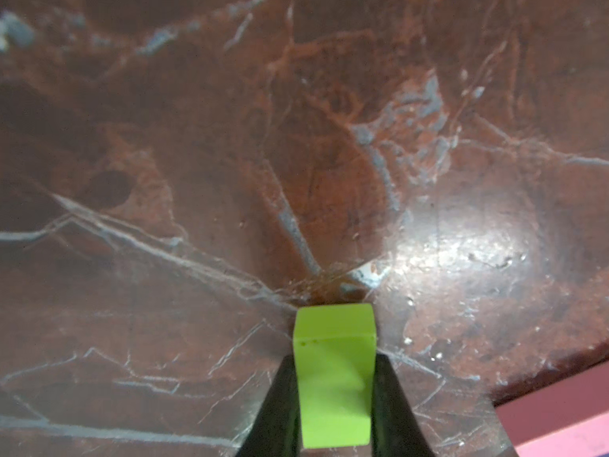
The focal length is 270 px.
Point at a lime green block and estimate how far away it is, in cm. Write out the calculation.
Position in the image: (335, 330)
Endpoints: (297, 378), (373, 373)
Size in pixels = sqrt((373 - 297)^2 + (378 - 373)^2) = 76 px
Physical size ≈ 2.4 cm
Depth = focal length * physical size / size in pixels = 270 * 2.4 / 76 = 8.5 cm
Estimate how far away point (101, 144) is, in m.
0.068
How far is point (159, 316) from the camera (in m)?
0.091
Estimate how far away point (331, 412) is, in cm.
8.9
